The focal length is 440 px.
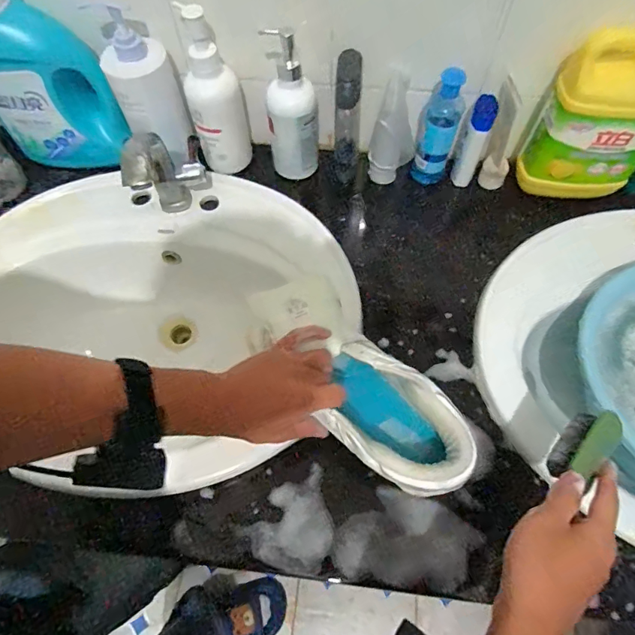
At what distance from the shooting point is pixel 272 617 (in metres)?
1.082

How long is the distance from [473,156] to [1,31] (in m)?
0.619

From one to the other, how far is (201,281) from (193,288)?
0.073 ft

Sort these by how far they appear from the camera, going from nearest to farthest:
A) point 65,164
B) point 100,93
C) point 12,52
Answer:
point 12,52 → point 100,93 → point 65,164

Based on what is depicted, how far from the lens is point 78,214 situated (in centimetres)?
63.8

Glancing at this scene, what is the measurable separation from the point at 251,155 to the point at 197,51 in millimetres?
188

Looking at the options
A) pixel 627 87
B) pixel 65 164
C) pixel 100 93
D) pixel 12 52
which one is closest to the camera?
pixel 627 87

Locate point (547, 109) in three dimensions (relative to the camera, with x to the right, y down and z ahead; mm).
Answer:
(291, -263, 557)

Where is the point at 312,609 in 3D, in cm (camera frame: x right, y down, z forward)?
(-1.2, 73.6, 111.0)

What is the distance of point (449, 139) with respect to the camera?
59.3 centimetres

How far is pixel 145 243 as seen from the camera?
0.628 metres

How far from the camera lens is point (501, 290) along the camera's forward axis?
21.80 inches

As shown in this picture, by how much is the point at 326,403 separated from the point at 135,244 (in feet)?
1.300

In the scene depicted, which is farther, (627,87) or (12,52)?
(12,52)

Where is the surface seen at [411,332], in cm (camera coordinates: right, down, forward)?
(12.1, 2.0, 56.7)

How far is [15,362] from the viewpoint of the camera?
0.292 meters

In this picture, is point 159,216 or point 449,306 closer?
point 449,306

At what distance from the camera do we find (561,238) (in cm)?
59.1

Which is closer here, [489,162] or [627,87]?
[627,87]

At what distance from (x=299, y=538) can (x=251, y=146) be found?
558mm

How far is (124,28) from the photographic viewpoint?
0.520 metres

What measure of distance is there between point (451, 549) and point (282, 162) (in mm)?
544

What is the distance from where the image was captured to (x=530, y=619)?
295 mm
